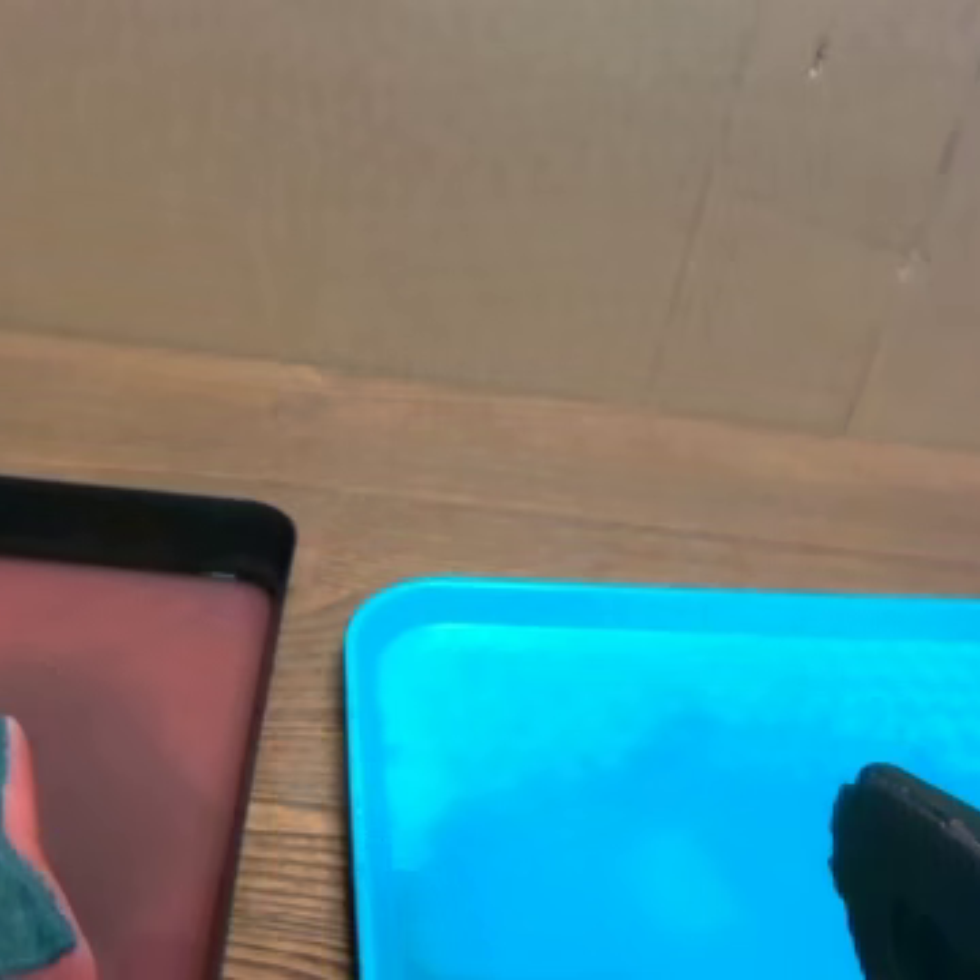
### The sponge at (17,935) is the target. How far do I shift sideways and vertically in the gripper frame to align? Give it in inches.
Left by 3.8 in / down by 4.8 in

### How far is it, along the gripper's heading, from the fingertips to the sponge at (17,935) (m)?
~0.075 m

